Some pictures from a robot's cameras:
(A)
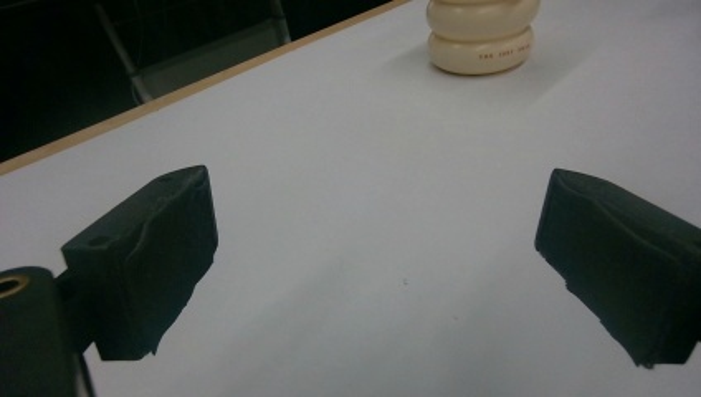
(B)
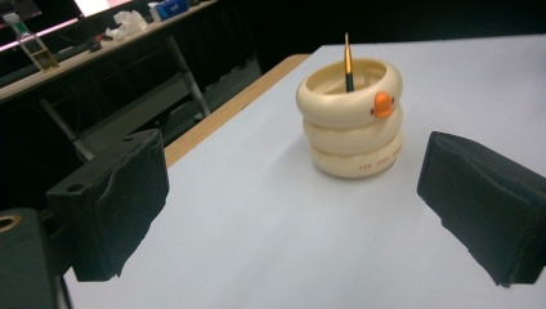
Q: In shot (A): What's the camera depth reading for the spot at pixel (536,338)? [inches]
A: About 6.0 inches
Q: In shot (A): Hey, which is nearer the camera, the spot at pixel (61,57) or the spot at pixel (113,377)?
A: The spot at pixel (113,377)
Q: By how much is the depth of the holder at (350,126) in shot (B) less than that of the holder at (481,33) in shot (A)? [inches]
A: 2.6 inches
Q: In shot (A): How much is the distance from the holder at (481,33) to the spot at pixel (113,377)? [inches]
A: About 14.3 inches
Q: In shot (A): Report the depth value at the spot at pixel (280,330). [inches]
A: About 6.8 inches
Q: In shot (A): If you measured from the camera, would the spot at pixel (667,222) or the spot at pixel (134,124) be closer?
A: The spot at pixel (667,222)
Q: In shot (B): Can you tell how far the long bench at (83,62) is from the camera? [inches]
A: About 39.7 inches
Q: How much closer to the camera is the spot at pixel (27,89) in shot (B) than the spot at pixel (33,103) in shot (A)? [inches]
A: 15.5 inches
